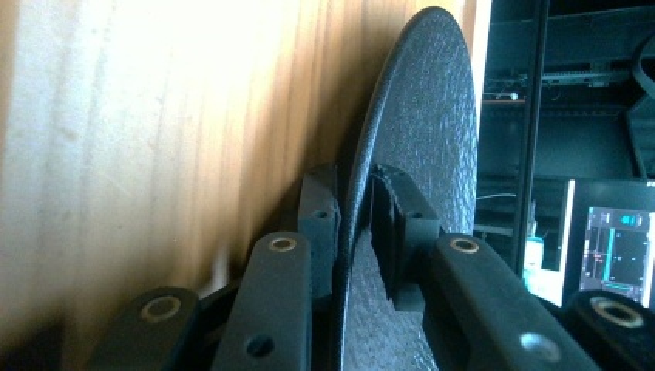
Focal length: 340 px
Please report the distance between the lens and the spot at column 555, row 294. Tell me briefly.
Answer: It's 1.277 m away.
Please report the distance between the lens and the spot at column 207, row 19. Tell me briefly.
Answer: It's 0.068 m away.
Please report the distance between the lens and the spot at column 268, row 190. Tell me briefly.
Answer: It's 0.087 m away.
